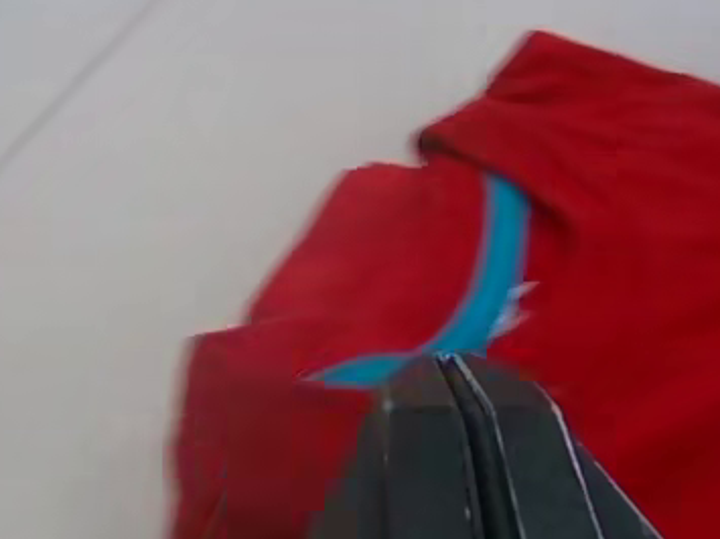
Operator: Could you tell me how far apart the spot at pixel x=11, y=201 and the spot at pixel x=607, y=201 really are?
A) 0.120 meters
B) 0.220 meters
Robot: B
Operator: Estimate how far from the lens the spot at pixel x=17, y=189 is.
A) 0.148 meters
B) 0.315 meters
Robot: B
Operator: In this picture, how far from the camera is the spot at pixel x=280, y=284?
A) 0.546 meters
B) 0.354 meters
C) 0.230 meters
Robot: C
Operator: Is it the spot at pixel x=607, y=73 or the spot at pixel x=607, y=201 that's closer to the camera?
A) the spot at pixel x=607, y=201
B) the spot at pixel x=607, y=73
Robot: A
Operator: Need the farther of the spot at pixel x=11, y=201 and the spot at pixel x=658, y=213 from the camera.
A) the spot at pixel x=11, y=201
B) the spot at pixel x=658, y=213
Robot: A
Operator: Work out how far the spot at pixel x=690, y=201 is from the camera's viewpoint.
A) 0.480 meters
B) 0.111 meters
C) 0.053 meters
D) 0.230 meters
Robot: D
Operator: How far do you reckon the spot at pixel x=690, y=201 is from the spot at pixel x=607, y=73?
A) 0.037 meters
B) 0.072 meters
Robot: B
